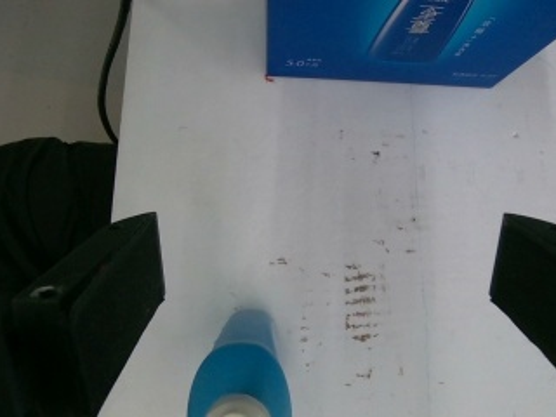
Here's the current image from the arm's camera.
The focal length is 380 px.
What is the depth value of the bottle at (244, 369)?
approx. 18.5 cm
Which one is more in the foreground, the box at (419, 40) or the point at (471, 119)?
the box at (419, 40)
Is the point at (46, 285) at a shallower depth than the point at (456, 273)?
yes
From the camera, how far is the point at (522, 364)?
approx. 35.0 cm
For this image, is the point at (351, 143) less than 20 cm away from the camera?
no
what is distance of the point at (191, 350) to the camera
approx. 34.5 cm
